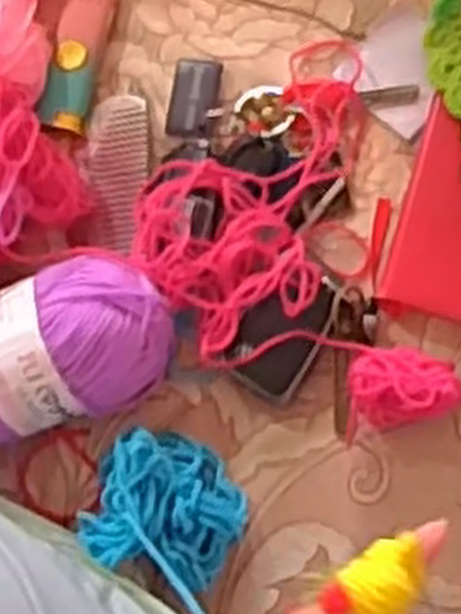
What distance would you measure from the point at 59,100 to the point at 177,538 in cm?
22.5

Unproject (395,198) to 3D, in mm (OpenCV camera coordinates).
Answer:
(83, -55, 557)

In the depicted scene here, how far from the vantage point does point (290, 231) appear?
21.52 inches

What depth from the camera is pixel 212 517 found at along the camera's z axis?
1.711 ft

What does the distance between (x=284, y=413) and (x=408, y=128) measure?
156mm

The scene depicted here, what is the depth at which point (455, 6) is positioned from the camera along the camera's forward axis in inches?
21.10

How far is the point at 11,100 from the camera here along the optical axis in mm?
543

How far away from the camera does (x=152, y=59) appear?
1.920 ft

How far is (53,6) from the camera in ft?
1.923

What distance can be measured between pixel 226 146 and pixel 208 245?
2.53 inches

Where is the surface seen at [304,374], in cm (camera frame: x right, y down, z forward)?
(3.6, 3.2, 54.8)

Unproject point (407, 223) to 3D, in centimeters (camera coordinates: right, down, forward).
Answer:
(8.6, -4.1, 53.9)

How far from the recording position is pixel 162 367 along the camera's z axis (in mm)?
547

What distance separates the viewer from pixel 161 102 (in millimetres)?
582

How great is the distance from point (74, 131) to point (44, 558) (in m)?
0.217

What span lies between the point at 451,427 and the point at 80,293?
0.186m

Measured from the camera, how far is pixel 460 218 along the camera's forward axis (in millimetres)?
527
